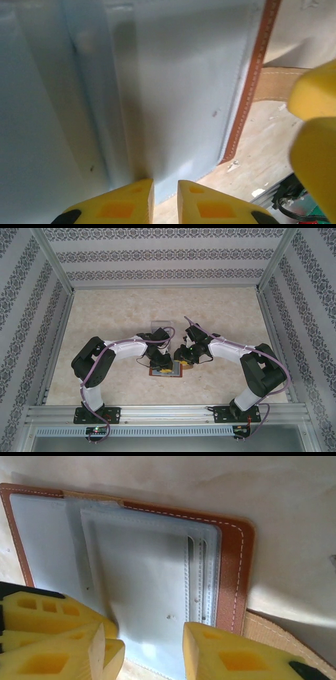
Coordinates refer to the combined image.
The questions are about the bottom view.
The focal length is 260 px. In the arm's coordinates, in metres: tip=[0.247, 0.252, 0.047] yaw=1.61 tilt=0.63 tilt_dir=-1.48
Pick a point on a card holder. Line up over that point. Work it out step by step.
Card holder: at (128, 566)
Where the gripper would land: (184, 589)
Error right in the picture ≈ -0.030 m
Error up in the picture ≈ 0.002 m
Picture right, in the arm's axes = (cos(yaw), sin(yaw)) = (cos(1.61), sin(1.61)) = (-0.039, 0.999)
Picture up, in the arm's axes = (-sin(yaw), cos(yaw)) = (-0.999, -0.039)
Move = error right · picture right + error up · picture up = -0.030 · (-0.039, 0.999) + 0.002 · (-0.999, -0.039) = (-0.001, -0.030) m
New position = tip + move = (0.247, 0.252) + (-0.001, -0.030) = (0.246, 0.222) m
Length of the move = √((-0.001)² + (-0.030)²) = 0.030 m
Lined up before the move (within 0.02 m)? 0.030 ≥ 0.02, so no
